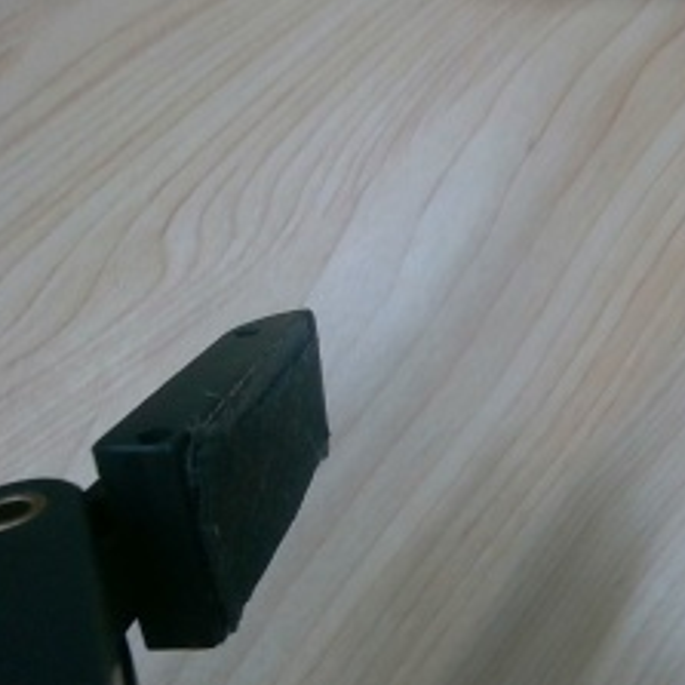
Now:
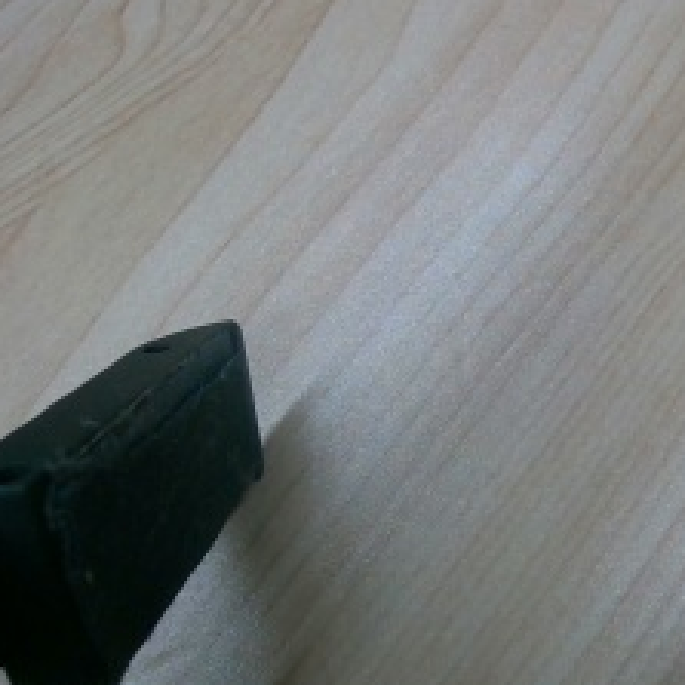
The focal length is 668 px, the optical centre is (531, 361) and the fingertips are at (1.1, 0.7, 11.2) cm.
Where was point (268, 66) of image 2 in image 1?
[289, 293]
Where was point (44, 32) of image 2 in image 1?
[98, 248]
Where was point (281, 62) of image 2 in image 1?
[299, 291]
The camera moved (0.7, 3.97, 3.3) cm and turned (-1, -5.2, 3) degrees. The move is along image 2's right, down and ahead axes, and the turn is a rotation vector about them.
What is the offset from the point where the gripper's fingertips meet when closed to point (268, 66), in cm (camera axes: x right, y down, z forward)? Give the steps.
Same point in image 1: (289, 293)
Lens distortion: small
With the camera's turn undone = (289, 293) rotated by (1, 5.2, -3) degrees = (352, 294)
Shift in y = 294 - 66 = 228 px
Pixels from centre = 294 - 361 = -67 px
Depth = (focal length * move down - pixels from centre * move ahead) / shift = (668 * 3.97 - (-67) * 3.3) / 228 = (2651.96 - (-221.1)) / 228 = 2873.06 / 228 = 12.6 cm
Right of the camera = (x - centre x) * depth / focal length = (268 - 531) * 12.6 / 668 = -5.0 cm
Down from the camera = (y - centre y) * depth / focal length = (66 - 361) * 12.6 / 668 = -5.6 cm
From the fingertips = (right, down, depth) - fingertips = (-5.0, -5.6, 12.6) - (1.1, 0.7, 11.2) = (-6.1, -6.3, 1.4) cm
Would the fingertips close on that exact spot? no
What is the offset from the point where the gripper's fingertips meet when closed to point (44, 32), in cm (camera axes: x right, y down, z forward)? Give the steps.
Same point in image 1: (98, 248)
Lens distortion: small
With the camera's turn undone = (98, 248) rotated by (1, 5.2, -3) degrees = (173, 262)
Shift in y = 262 - 32 = 230 px
Pixels from centre = 262 - 361 = -99 px
Depth = (focal length * move down - pixels from centre * move ahead) / shift = (668 * 3.97 - (-99) * 3.3) / 230 = (2651.96 - (-326.7)) / 230 = 2978.66 / 230 = 13.0 cm
Right of the camera: about -9.6 cm
Down from the camera: about -6.5 cm
From the fingertips = (right, down, depth) - fingertips = (-9.6, -6.5, 13.0) - (1.1, 0.7, 11.2) = (-10.7, -7.2, 1.8) cm
Would the fingertips close on that exact spot? no
